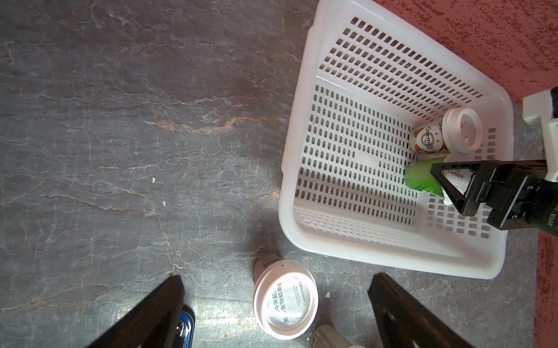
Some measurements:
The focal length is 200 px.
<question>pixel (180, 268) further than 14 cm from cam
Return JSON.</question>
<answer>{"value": true}</answer>
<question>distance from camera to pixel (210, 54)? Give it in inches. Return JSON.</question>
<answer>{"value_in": 10.4}</answer>
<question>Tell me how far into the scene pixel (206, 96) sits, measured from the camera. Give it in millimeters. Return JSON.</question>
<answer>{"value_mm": 259}</answer>
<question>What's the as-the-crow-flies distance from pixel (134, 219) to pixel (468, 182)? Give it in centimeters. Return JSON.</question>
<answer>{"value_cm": 42.2}</answer>
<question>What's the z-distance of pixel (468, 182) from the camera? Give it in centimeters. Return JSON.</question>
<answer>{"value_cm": 26.2}</answer>
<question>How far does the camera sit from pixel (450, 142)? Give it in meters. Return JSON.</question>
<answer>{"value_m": 0.299}</answer>
